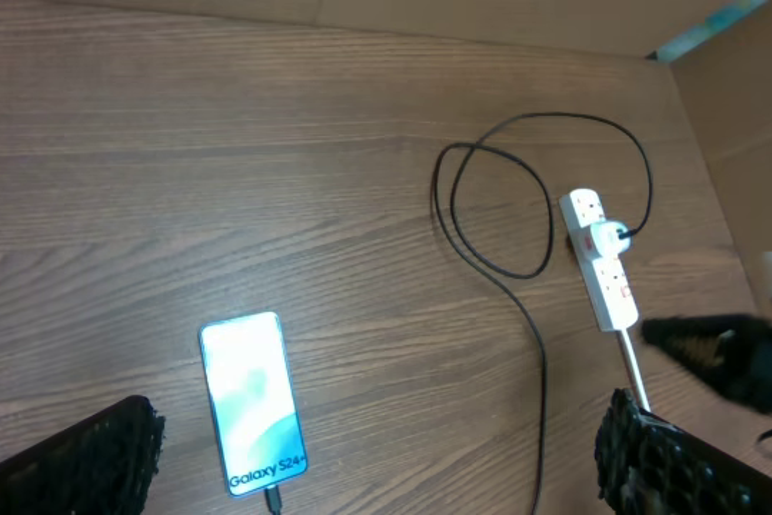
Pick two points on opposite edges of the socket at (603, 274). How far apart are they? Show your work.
Actual size ~ 20.6 cm
Edges: (576, 191), (622, 329)
Apparent size = sqrt((622 - 576)**2 + (329 - 191)**2) = 145 px
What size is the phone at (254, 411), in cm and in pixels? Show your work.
Actual size ~ 15.8 cm
Edges: (236, 318), (269, 485)
Apparent size = sqrt((269 - 236)**2 + (485 - 318)**2) = 170 px
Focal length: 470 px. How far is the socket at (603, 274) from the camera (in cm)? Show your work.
Depth = focal length * actual size / apparent size = 470 * 20.6 / 145 = 66.8 cm
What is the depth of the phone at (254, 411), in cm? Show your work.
Depth = focal length * actual size / apparent size = 470 * 15.8 / 170 = 43.7 cm
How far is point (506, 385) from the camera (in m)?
0.57
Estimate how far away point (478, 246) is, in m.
0.61
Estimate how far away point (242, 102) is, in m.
0.52
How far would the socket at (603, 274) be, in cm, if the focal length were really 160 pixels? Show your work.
Depth = focal length * actual size / apparent size = 160 * 20.6 / 145 = 22.7 cm
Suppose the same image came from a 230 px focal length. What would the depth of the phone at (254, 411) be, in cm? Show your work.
Depth = focal length * actual size / apparent size = 230 * 15.8 / 170 = 21.4 cm
